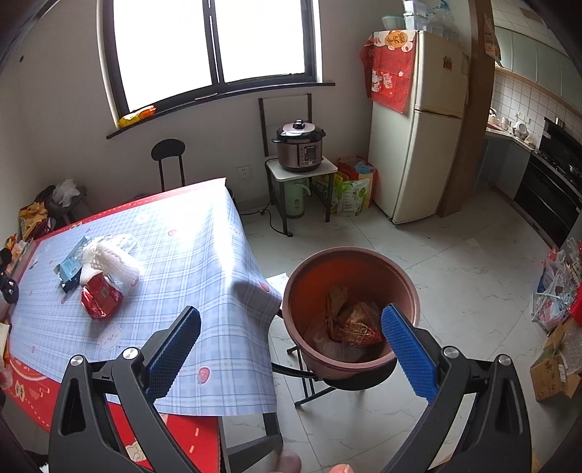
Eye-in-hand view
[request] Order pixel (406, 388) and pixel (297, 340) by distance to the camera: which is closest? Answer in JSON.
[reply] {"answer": "pixel (297, 340)"}
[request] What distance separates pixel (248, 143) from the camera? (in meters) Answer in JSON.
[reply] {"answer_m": 1.41}
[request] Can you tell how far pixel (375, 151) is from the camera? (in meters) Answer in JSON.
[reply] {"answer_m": 1.47}
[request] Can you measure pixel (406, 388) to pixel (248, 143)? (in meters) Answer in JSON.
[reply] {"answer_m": 1.70}
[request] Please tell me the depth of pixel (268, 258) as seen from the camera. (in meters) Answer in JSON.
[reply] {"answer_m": 1.39}
